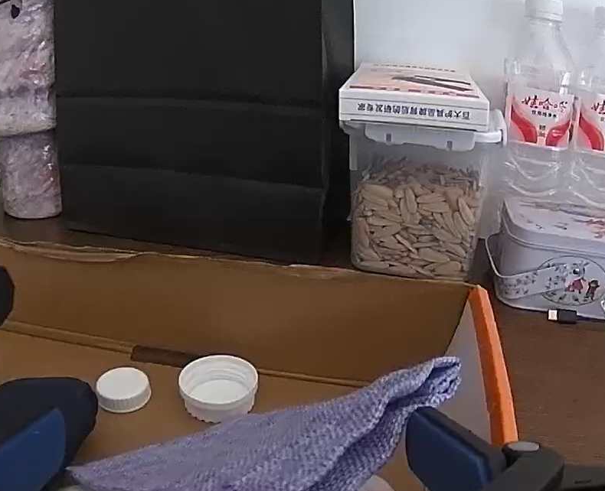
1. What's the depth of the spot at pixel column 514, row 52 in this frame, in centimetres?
I'd say 44.9 centimetres.
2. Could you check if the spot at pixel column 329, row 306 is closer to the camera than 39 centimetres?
yes
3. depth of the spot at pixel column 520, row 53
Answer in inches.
Close to 17.4 inches.
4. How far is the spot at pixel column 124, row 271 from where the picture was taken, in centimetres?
It's roughly 31.3 centimetres from the lens.
